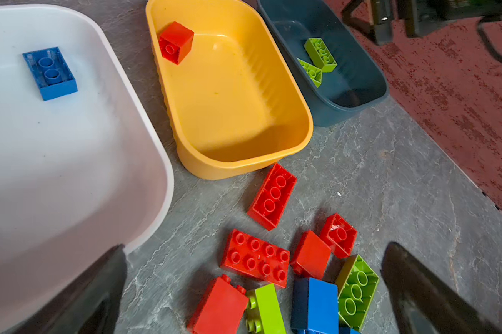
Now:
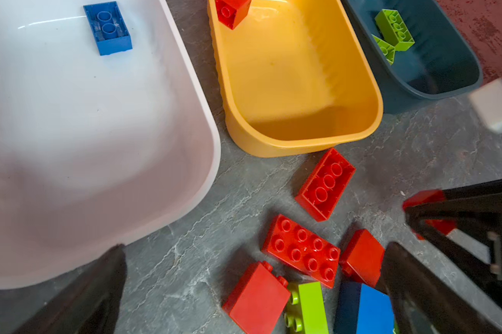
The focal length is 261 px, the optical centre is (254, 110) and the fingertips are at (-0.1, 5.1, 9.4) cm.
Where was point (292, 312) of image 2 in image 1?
[252, 316]
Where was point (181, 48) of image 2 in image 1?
[128, 87]
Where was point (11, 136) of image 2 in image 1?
out of view
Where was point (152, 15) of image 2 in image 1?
[97, 58]
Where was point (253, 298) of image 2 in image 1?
[215, 311]
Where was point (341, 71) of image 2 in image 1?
[277, 94]
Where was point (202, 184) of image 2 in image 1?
[157, 213]
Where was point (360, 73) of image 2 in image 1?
[292, 95]
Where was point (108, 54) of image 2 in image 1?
[52, 98]
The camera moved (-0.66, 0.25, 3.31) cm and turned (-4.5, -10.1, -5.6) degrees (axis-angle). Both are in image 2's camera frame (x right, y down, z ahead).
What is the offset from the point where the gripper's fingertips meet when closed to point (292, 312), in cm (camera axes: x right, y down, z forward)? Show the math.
Match in image 1: (252, 316)
Lens distortion: small
With the camera's turn undone = (252, 316) rotated by (4.5, 10.1, 5.6) degrees = (279, 287)
Shift in y = 287 − 312 = -25 px
Pixels from centre = 287 − 110 = 177 px
Depth = (focal length × move down − pixels from centre × move ahead) / shift = (261 × 0.25 − 177 × 3.31) / (-25) = (65.25 − 585.87) / (-25) = -520.62 / (-25) = 20.8 cm
Right of the camera ≈ 3.1 cm
Down from the camera ≈ 15.1 cm
Offset = (right, down, depth) − fingertips = (3.1, 15.1, 20.8) − (-0.1, 5.1, 9.4) = (3.2, 10.0, 11.4) cm
Between the fingers? no
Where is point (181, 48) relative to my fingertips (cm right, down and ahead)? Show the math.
Match in image 1: (128, 87)
Lens distortion: small, but non-square pixels can throw off triangulation
Depth by eye ≈ 22.6 cm
Right of the camera ≈ -6.3 cm
Down from the camera ≈ -5.1 cm
Offset = (right, down, depth) − fingertips = (-6.3, -5.1, 22.6) − (-0.1, 5.1, 9.4) = (-6.2, -10.2, 13.2) cm
Between the fingers? no
